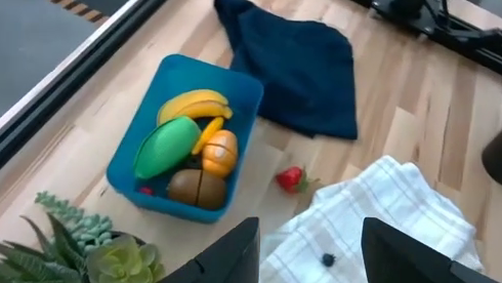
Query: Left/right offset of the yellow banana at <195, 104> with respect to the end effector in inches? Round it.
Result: left by 5 in
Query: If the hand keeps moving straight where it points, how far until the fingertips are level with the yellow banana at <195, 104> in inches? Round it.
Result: 13 in
